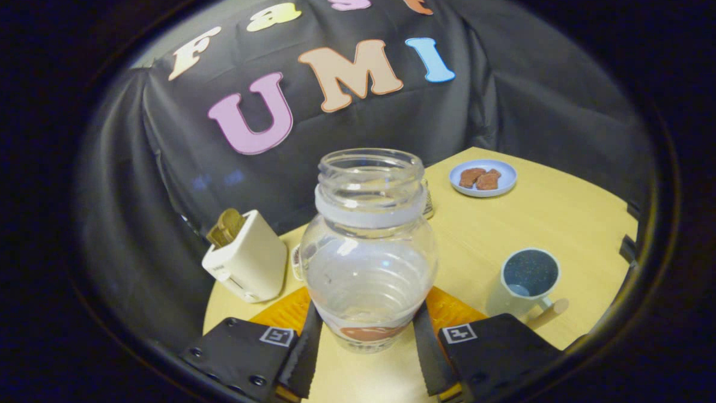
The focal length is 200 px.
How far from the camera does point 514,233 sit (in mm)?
280

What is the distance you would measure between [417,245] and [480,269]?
0.865 ft

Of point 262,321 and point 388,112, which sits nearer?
point 262,321

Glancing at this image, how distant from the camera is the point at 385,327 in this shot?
80 millimetres

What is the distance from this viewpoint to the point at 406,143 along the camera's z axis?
705mm

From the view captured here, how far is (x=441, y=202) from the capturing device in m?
0.468

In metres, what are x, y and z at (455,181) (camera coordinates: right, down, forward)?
(0.265, -0.066, 0.492)

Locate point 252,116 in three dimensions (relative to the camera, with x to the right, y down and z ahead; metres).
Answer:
(-0.359, -0.327, 0.534)

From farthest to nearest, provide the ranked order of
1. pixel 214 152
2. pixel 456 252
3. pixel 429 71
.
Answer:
pixel 429 71, pixel 214 152, pixel 456 252

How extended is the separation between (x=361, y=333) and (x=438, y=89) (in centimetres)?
88.9

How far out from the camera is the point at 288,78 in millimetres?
509

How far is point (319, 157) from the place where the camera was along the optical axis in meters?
0.654

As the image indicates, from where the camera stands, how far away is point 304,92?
1.793 ft

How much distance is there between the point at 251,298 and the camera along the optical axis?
1.060 ft

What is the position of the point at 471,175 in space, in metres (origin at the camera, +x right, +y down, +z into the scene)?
(0.313, -0.085, 0.480)

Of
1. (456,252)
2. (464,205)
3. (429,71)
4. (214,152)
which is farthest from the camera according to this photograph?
(429,71)

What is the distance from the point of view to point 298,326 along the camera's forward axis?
0.078 meters

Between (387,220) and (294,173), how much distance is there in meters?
0.642

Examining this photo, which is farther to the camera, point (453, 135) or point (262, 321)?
point (453, 135)

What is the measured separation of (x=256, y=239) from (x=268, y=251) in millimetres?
46

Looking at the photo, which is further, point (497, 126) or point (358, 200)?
point (497, 126)

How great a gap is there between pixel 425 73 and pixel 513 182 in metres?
0.603

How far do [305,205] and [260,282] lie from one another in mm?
424
